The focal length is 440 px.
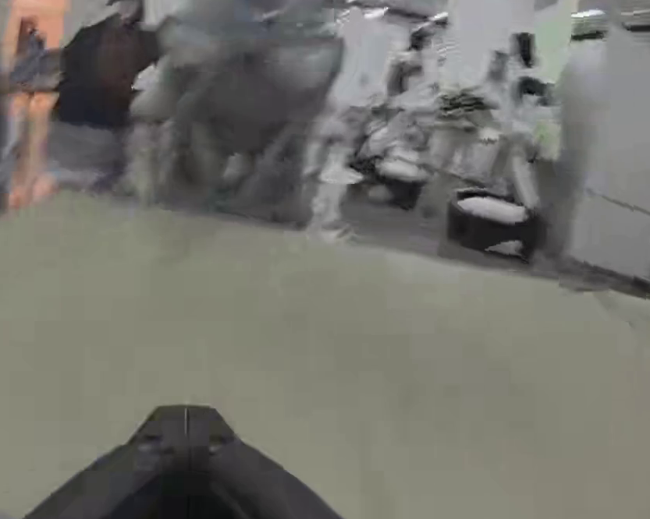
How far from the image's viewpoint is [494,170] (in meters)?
3.464

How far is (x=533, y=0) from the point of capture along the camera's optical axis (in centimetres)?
499.8

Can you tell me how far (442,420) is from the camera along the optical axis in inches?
22.47

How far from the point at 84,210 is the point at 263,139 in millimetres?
531

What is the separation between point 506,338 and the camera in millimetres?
839

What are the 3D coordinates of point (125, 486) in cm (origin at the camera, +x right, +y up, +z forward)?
(-3.4, -4.4, 7.1)

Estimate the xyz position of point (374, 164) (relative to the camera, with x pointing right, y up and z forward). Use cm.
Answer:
(44.2, 79.7, 380.3)

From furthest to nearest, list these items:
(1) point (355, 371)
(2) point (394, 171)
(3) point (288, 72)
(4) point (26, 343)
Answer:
(2) point (394, 171) → (3) point (288, 72) → (1) point (355, 371) → (4) point (26, 343)

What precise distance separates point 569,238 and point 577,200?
285mm

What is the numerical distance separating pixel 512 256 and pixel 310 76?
8.016ft

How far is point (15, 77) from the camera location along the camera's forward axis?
5.451 feet

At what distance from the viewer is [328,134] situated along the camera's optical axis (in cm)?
144.7

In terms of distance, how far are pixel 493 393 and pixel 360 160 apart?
3355 mm

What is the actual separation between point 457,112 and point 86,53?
2.880 meters

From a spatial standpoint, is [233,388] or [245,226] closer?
[233,388]

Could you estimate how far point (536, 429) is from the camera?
23.07 inches

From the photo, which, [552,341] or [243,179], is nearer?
[552,341]

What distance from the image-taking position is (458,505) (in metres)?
0.437

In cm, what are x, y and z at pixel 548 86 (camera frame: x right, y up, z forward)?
(160.3, 110.0, 274.3)

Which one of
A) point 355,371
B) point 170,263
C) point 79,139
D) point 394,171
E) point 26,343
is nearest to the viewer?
point 26,343

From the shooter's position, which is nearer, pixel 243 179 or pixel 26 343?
pixel 26 343

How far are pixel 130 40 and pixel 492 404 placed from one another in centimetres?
141.0

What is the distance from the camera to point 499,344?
80.6cm
